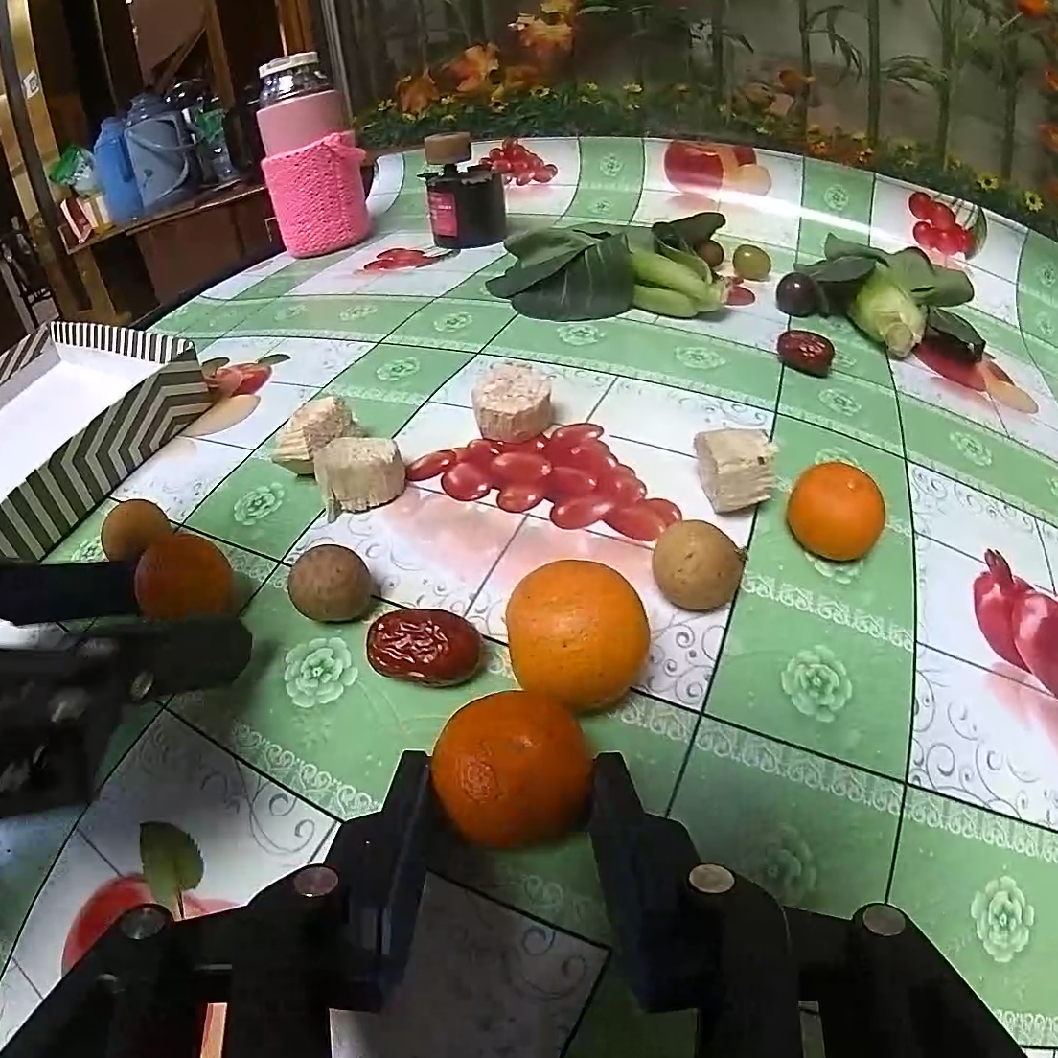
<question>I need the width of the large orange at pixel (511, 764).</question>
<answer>3.0 cm.</answer>
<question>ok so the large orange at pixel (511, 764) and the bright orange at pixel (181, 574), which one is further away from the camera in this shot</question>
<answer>The bright orange.</answer>
